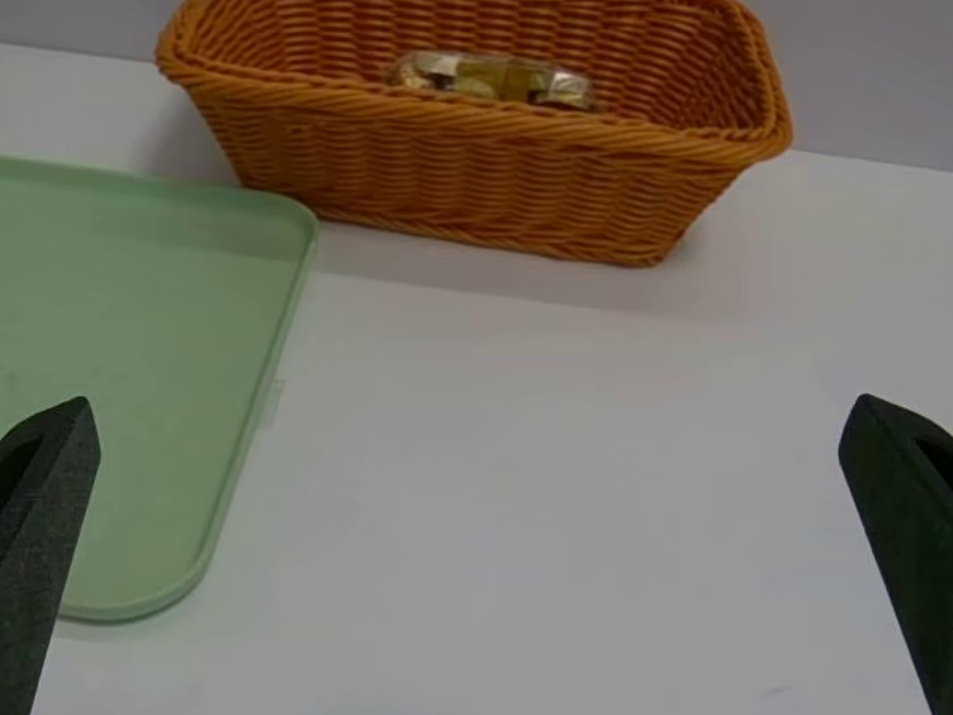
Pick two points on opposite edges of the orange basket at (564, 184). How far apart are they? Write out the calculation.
Actual span ~ 28.2 cm
Edges: (157, 60), (787, 143)
Span in the image = sqrt((787 - 157)**2 + (143 - 60)**2) = 635 px
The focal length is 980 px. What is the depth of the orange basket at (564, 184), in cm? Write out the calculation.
Depth = focal length * actual span / span in the image = 980 * 28.2 / 635 = 43.5 cm
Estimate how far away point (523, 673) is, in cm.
32.3
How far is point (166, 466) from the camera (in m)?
0.376
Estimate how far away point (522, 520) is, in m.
0.371
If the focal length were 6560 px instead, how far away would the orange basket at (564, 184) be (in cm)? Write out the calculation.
Depth = focal length * actual span / span in the image = 6560 * 28.2 / 635 = 291.3 cm
